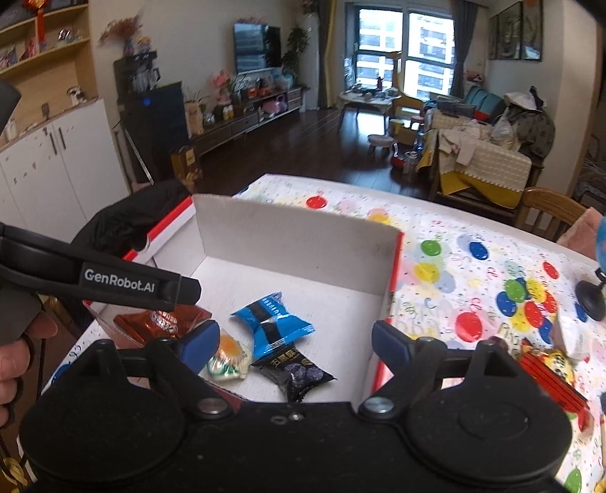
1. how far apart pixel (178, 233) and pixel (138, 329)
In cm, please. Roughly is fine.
~14cm
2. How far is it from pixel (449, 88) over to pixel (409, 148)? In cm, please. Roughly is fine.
~230cm
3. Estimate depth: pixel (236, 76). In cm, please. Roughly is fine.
~286cm
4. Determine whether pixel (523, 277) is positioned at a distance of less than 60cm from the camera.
Yep
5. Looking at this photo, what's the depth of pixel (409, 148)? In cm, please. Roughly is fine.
~257cm
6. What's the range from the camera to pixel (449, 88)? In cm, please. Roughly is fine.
~350cm
